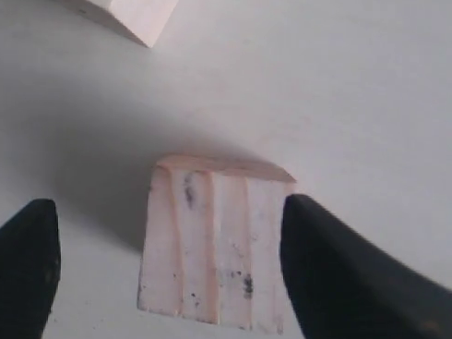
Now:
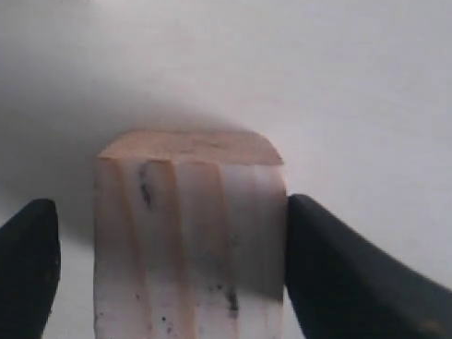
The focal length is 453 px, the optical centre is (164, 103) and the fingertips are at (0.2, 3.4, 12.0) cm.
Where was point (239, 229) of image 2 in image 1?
[258, 228]
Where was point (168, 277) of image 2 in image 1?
[200, 262]
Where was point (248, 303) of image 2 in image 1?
[261, 287]
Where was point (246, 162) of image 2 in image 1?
[267, 178]
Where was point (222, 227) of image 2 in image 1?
[245, 226]
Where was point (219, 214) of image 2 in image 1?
[243, 215]
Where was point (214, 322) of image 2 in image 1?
[233, 300]
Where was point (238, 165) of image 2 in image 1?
[261, 180]
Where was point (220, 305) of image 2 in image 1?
[239, 287]
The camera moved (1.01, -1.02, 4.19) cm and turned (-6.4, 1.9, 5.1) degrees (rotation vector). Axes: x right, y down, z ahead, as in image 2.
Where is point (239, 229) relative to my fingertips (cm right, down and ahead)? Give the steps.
Match in image 1: (258, 228)
Lens distortion: small
With the camera's turn undone = (258, 228) rotated by (6.4, -1.9, -5.1) degrees = (249, 167)
Shift in y = 167 - 229 = -62 px
Pixels from centre = 167 - 103 = 64 px
Depth = (focal length × move down - pixels from centre × move ahead) / shift = (453 × (-1.02) - 64 × 4.19) / (-62) = (-462.06 - 268.16) / (-62) = -730.22 / (-62) = 11.8 cm
Right of the camera = (x - centre x) × depth / focal length = (239 - 164) × 11.8 / 453 = 2.0 cm
Down from the camera = (y - centre y) × depth / focal length = (229 - 103) × 11.8 / 453 = 3.3 cm
From the fingertips = (right, down, depth) - fingertips = (2.0, 3.3, 11.8) - (0.2, 3.4, 12.0) = (1.8, -0.1, -0.2) cm
If I closed now, would that point be between the fingertips? yes
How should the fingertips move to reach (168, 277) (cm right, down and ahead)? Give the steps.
Match in image 1: (200, 262)
Lens distortion: small
With the camera's turn undone = (200, 262) rotated by (6.4, -1.9, -5.1) degrees = (195, 204)
Shift in y = 204 - 277 = -73 px
Pixels from centre = 204 - 103 = 101 px
Depth = (focal length × move down - pixels from centre × move ahead) / shift = (453 × (-1.02) - 101 × 4.19) / (-73) = (-462.06 - 423.19) / (-73) = -885.25 / (-73) = 12.1 cm
Right of the camera = (x - centre x) × depth / focal length = (168 - 164) × 12.1 / 453 = 0.1 cm
Down from the camera = (y - centre y) × depth / focal length = (277 - 103) × 12.1 / 453 = 4.6 cm
From the fingertips = (right, down, depth) - fingertips = (0.1, 4.6, 12.1) - (0.2, 3.4, 12.0) = (-0.1, 1.2, 0.1) cm
If I closed now, would that point be between the fingertips? maybe
